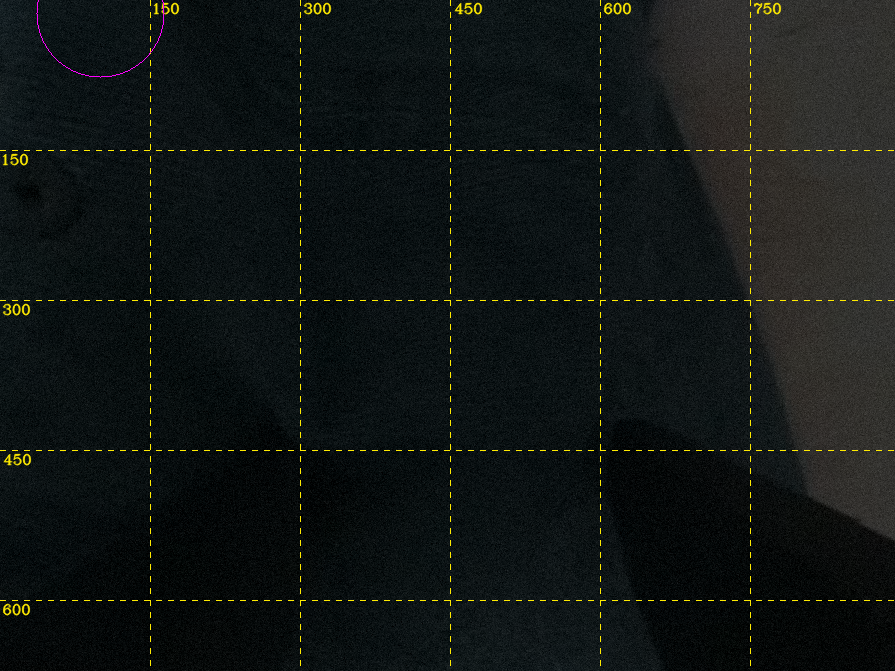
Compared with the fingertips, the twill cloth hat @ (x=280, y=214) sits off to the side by 2 centimeters to the left.
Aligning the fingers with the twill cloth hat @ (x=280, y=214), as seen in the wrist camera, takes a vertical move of 3 centimeters up.
